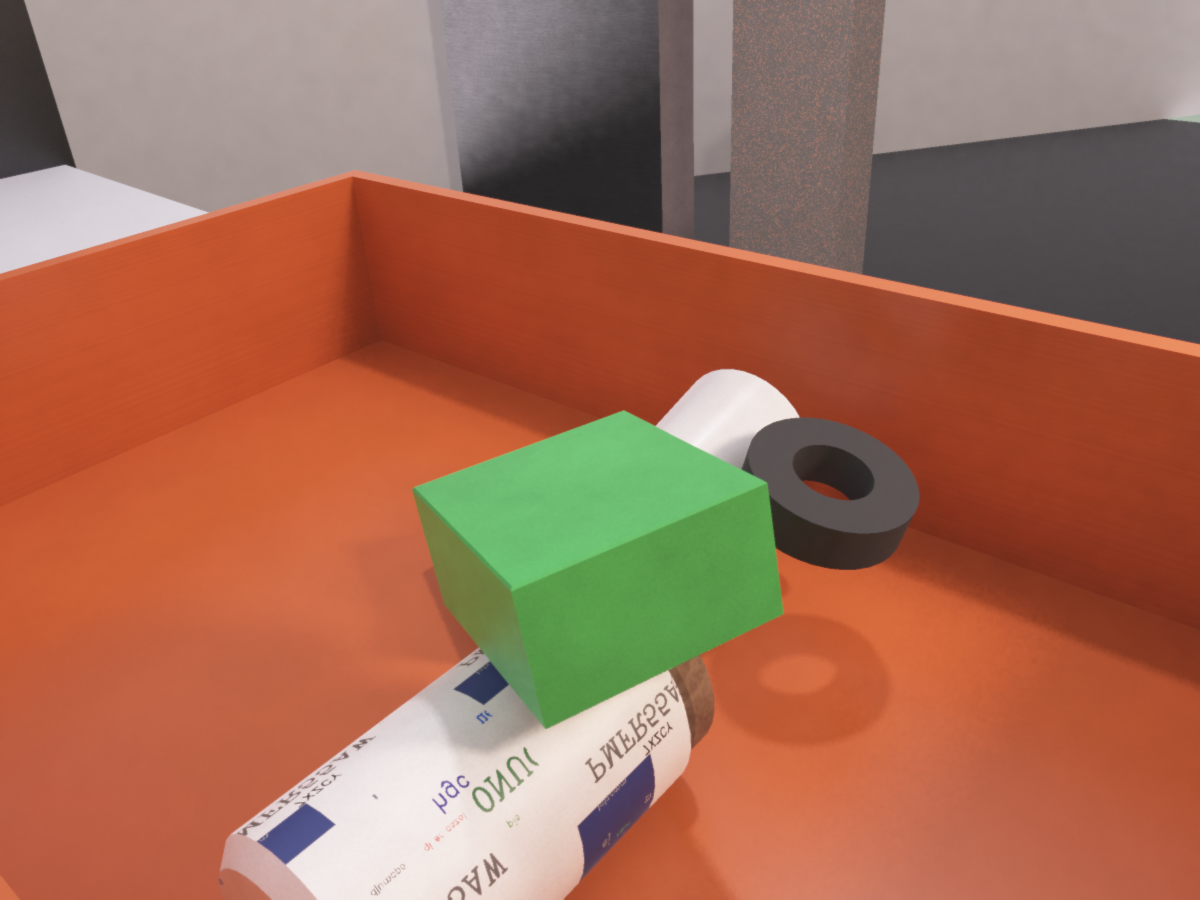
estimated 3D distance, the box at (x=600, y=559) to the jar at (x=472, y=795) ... 7.3 cm
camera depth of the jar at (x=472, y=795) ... 26.9 cm
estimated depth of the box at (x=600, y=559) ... 26.5 cm
